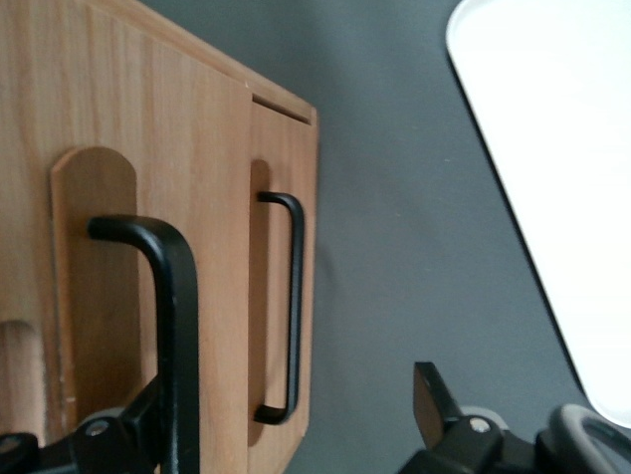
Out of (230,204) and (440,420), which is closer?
(440,420)

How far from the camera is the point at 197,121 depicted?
0.622ft

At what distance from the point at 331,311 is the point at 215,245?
218mm

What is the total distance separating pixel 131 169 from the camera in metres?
0.151

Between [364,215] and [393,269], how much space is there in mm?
59

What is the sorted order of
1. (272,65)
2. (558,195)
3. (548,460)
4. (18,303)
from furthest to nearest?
(272,65) → (558,195) → (18,303) → (548,460)

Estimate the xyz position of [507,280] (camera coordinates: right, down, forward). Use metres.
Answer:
(0.171, 0.039, 0.339)

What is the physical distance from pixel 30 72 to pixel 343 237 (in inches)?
11.71

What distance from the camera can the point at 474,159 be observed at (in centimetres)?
33.5

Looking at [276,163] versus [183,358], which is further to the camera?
[276,163]

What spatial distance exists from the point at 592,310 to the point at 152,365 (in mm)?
341

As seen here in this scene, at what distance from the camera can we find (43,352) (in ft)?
0.397

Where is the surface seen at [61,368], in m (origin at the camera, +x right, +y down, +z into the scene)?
(-0.083, 0.043, 0.126)

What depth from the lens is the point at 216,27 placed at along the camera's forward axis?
402mm

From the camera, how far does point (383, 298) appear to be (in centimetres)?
38.0

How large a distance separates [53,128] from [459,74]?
30.9 cm

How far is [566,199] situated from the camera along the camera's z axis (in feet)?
1.030

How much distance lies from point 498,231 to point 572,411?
25.2cm

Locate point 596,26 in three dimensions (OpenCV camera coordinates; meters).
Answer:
(0.219, -0.164, 0.293)

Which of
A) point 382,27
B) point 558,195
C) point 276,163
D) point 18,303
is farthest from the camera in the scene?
point 382,27

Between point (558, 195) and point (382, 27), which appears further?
point (382, 27)

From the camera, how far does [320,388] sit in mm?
417

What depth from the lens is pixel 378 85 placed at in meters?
0.354
